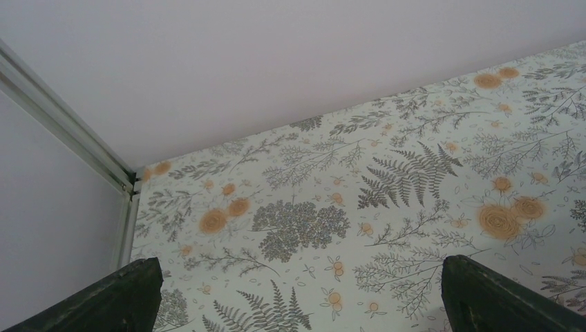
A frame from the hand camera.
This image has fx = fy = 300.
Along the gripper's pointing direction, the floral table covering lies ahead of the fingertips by 25.7 cm.
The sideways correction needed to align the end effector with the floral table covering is 0.8 cm to the right.
